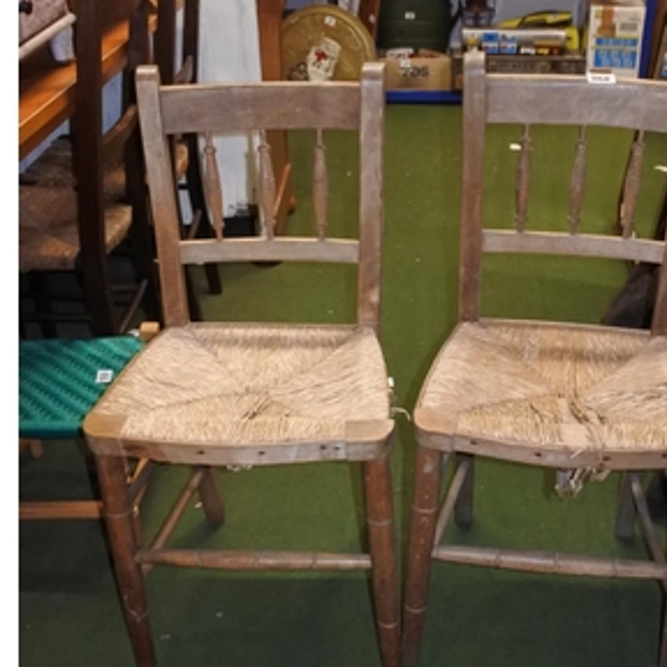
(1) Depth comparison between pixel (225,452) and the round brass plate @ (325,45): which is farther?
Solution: The round brass plate @ (325,45) is further away.
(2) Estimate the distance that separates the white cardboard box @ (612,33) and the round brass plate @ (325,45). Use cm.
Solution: Estimated: 87.2 centimetres.
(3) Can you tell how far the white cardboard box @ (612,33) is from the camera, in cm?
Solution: The white cardboard box @ (612,33) sits about 369.9 centimetres away.
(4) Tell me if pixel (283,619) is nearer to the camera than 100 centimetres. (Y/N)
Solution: N
